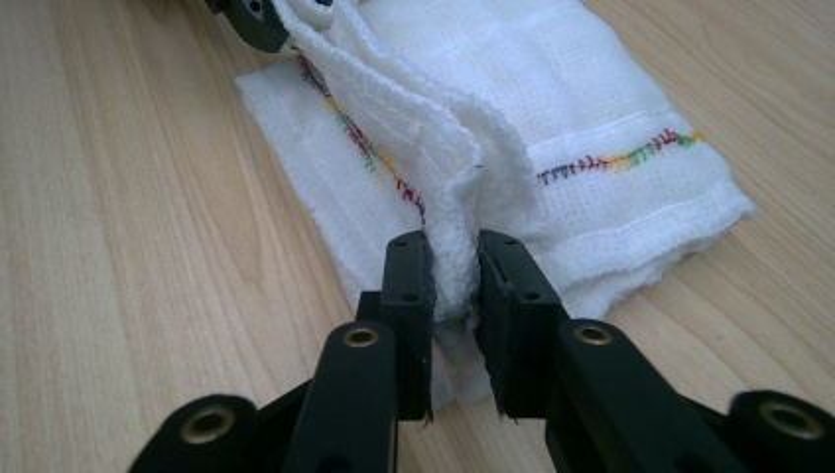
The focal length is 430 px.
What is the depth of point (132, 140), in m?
0.157
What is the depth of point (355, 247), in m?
0.124
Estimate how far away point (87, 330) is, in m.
0.122
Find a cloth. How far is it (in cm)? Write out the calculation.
Pixel: (601, 109)
Endpoints: (324, 237), (617, 38)
Size in pixels = √((617 − 324)² + (237 − 38)²) = 354 px
Actual size ≈ 12.0 cm
Distance = focal length × actual size ÷ size in pixels = 430 × 12.0 ÷ 354 = 14.6 cm
